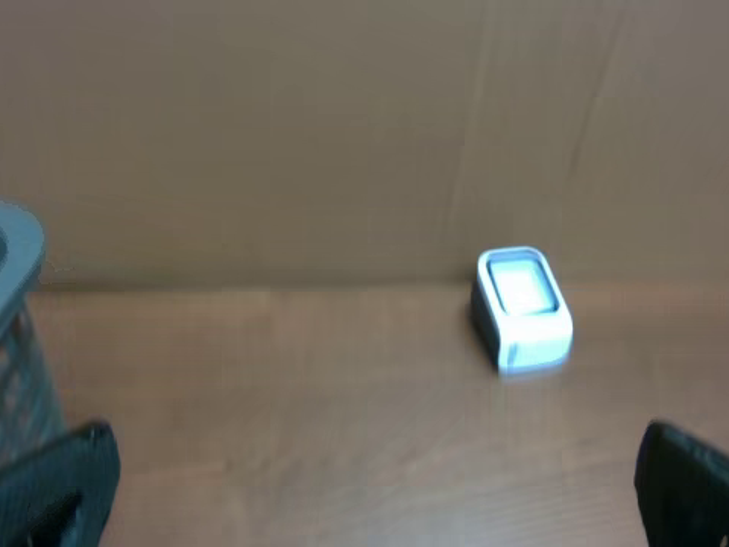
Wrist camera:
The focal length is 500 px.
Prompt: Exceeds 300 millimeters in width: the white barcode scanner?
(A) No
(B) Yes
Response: A

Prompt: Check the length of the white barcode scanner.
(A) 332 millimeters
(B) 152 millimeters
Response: B

